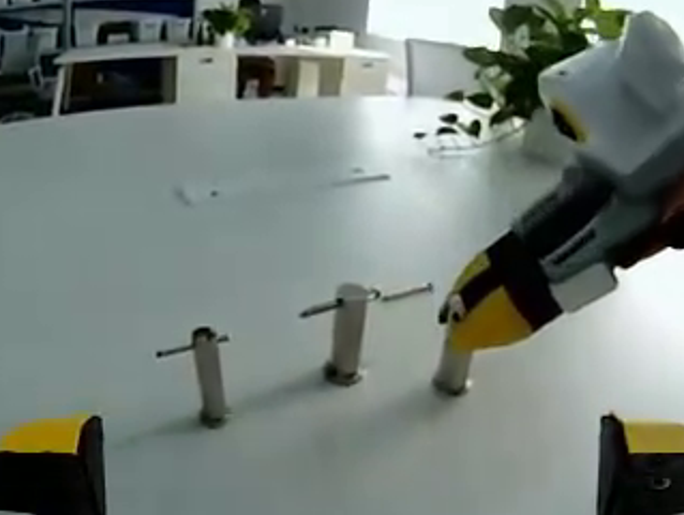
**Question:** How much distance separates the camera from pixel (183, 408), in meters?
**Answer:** About 0.248 metres

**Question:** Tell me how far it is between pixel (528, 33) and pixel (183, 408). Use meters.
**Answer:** About 0.885 metres

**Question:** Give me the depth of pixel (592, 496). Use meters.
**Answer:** About 0.206 metres

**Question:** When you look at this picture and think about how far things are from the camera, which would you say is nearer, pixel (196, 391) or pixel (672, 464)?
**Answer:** Pixel (672, 464)

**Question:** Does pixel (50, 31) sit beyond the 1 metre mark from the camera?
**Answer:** Yes

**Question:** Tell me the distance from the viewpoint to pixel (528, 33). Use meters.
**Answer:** About 0.775 metres

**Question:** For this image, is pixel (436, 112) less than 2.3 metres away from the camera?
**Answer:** Yes

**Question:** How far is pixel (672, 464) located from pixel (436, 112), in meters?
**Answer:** About 1.205 metres

